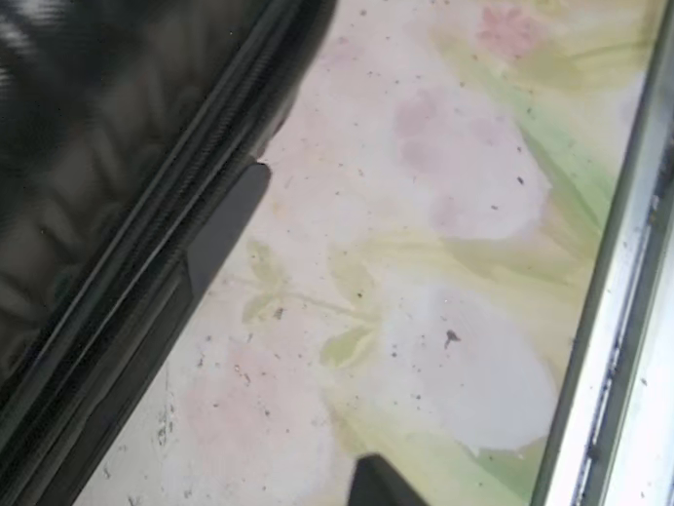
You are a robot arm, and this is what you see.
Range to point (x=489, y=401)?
around 0.334 meters
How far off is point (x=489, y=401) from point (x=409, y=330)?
around 0.039 meters
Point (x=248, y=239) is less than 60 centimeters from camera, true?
yep
